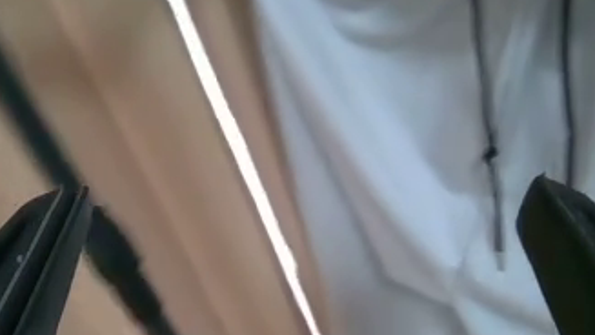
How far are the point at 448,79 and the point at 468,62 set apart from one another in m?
0.024

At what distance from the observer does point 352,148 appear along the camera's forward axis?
0.495 meters

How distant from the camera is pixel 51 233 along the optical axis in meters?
0.127

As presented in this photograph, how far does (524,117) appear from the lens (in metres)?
0.381

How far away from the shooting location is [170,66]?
0.649m

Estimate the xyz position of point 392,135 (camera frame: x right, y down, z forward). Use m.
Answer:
(0.071, -0.023, 0.472)

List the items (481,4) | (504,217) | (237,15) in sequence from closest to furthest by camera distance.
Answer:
1. (481,4)
2. (504,217)
3. (237,15)

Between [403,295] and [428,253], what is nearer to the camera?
[428,253]

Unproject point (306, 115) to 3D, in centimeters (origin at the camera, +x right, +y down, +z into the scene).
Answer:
(0.6, -4.3, 51.5)

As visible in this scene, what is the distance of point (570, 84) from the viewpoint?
34.6cm

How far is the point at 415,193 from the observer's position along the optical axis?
0.491 metres

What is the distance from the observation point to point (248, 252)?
825 millimetres

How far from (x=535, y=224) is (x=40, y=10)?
577 millimetres

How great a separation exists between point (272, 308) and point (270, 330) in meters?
0.057

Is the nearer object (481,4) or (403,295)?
(481,4)

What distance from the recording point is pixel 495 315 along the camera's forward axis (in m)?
0.517

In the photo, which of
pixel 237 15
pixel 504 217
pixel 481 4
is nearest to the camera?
pixel 481 4

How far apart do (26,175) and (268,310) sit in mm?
421

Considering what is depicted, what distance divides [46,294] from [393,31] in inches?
13.34

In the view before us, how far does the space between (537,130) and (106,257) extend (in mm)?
285

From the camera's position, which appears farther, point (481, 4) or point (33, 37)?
point (33, 37)

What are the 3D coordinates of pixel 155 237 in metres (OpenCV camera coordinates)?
(-0.195, 0.096, 0.793)

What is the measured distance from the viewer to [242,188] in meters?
0.749
